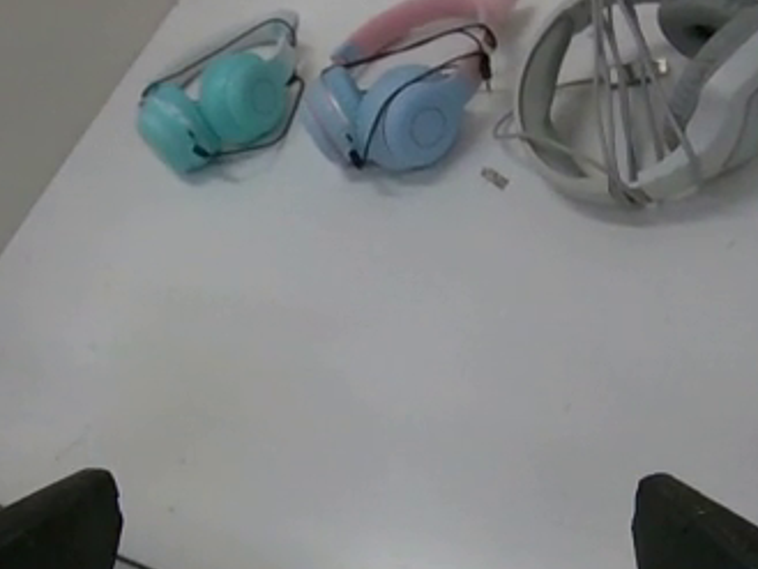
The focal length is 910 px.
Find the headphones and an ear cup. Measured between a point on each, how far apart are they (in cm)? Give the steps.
Headphones: pixel (240, 107), depth ≈ 84.0 cm
Ear cup: pixel (173, 130), depth ≈ 84.8 cm
Difference in the image plane ≈ 6.7 cm
Depth difference = 84.8 - 84.0 = 0.8 cm
Straight-line distance = √(difference in the image plane² + depth difference²) = √(6.7² + 0.8²) = 6.7 cm
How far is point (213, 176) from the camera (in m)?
0.891
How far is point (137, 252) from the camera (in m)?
0.875
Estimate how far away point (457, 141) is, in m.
0.776
